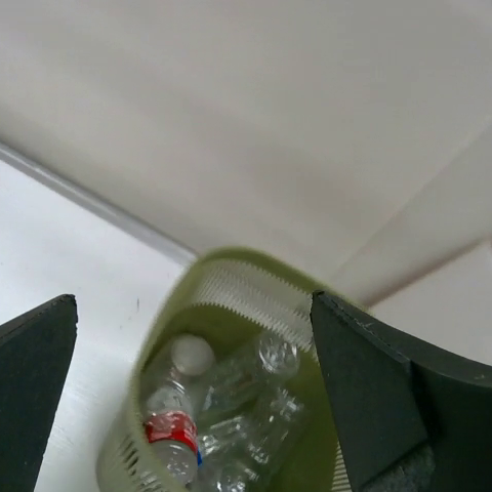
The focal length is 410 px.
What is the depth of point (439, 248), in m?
0.61
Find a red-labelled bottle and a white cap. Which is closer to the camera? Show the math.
Red-labelled bottle: at (170, 429), depth ≈ 42.4 cm
White cap: at (191, 355), depth ≈ 47.1 cm
Comparison: 42.4 < 47.1
Answer: red-labelled bottle
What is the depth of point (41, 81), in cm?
66.0
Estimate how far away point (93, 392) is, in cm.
55.9
